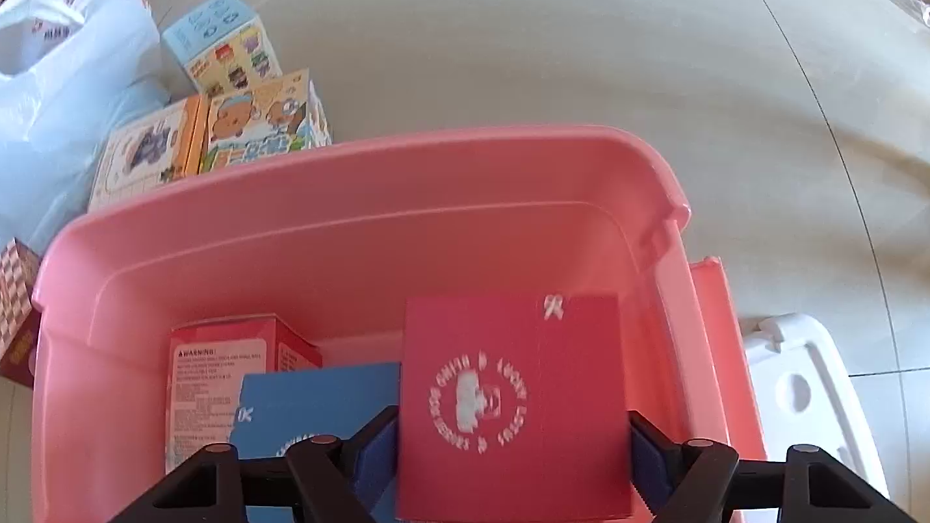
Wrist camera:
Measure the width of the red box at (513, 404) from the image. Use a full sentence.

For the red box at (513, 404), the width is 2.4 inches.

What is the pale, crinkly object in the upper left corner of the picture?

a plastic bag

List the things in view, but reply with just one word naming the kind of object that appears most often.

boxes

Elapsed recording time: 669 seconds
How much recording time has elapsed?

669 seconds

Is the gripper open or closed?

open, around a box

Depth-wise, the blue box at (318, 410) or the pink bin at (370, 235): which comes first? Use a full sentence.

Between the pink bin at (370, 235) and the blue box at (318, 410), the nearer to the camera turns out to be the blue box.

